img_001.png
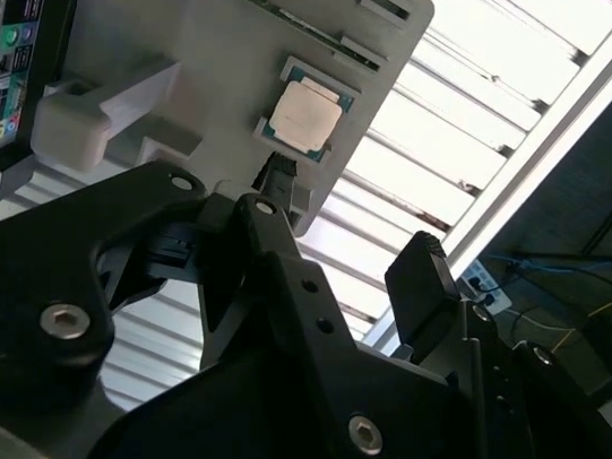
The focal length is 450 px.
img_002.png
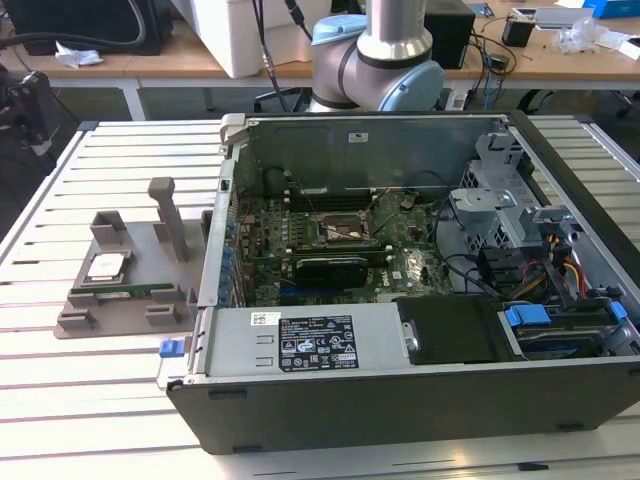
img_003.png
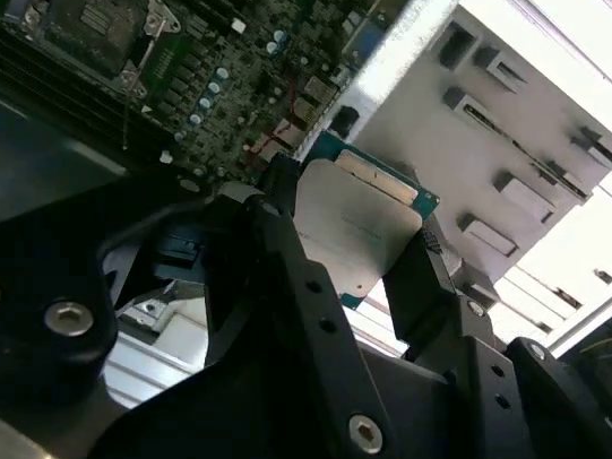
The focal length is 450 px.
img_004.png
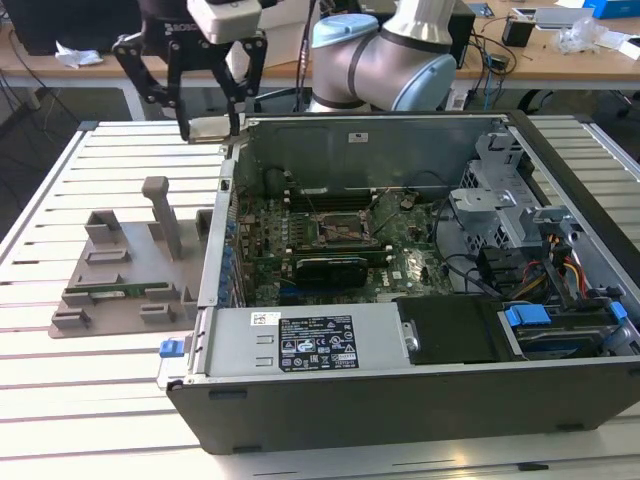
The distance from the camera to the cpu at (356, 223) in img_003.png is 147mm.
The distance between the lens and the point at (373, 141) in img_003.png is 370mm.
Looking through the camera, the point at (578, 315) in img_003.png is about 458mm away.
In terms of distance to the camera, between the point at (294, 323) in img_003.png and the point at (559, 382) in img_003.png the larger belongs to the point at (559, 382) in img_003.png.
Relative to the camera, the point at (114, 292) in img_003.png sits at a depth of 91mm.
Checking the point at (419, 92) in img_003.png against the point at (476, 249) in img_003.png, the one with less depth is the point at (419, 92) in img_003.png.
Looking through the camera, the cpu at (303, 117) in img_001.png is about 321mm away.
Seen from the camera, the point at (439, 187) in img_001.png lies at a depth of 364mm.
